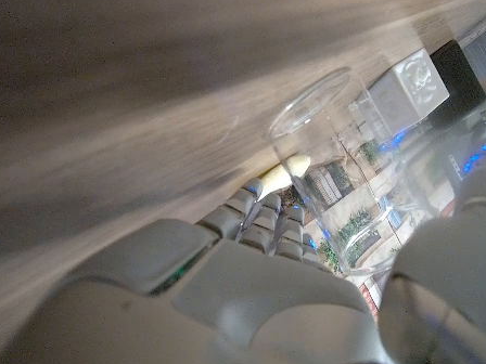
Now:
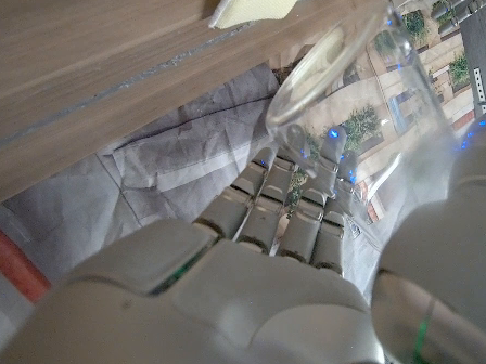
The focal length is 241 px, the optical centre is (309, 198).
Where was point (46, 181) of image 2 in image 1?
hidden
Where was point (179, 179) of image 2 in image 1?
hidden
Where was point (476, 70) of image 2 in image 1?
[451, 156]
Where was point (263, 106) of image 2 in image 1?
hidden
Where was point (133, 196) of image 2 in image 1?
hidden
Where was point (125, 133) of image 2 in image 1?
hidden
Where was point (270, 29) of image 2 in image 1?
hidden
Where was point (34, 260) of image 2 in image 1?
out of view
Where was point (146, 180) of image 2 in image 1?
hidden
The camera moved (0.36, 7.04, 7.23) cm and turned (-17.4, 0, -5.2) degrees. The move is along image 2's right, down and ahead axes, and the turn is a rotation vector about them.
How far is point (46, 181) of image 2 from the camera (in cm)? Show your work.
In image 1: hidden, so can't triangulate
Estimated depth ≈ 45.7 cm
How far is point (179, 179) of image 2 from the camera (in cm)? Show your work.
In image 1: hidden, so can't triangulate
Estimated depth ≈ 55.7 cm
